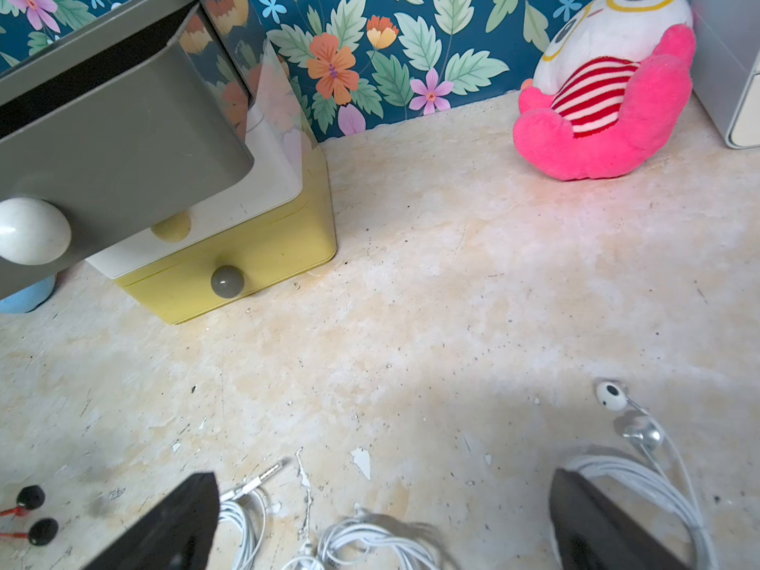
> Estimate the left/right move needed to align the gripper with the knob at x=26, y=228.
6.2 in left
> How far is the knob at x=26, y=228 beyond where the jaws currently end, along the gripper axis?
about 3.5 in
> Up or down from the gripper's aim in the wrist cam: how far to the knob at x=26, y=228?
1.6 in up
